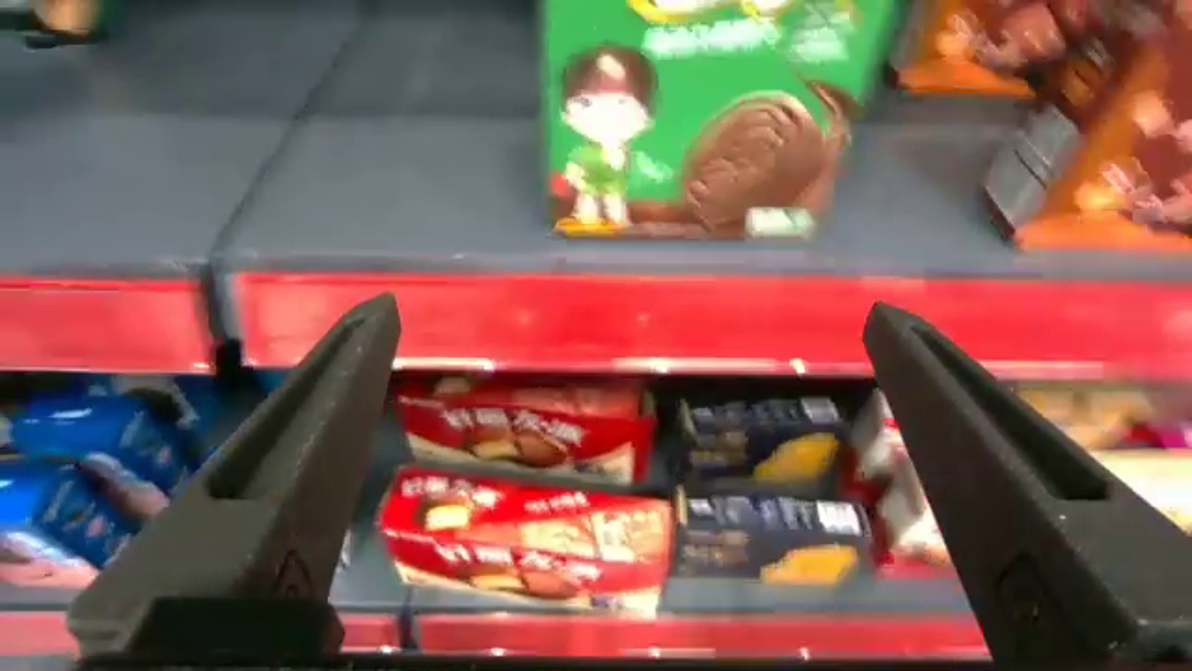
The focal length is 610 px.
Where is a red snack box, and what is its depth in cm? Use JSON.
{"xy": [535, 543], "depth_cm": 47.7}
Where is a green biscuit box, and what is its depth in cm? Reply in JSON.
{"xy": [710, 90], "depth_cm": 21.0}
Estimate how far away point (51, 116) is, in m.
0.33
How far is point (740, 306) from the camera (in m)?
0.26
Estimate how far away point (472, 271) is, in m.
0.26
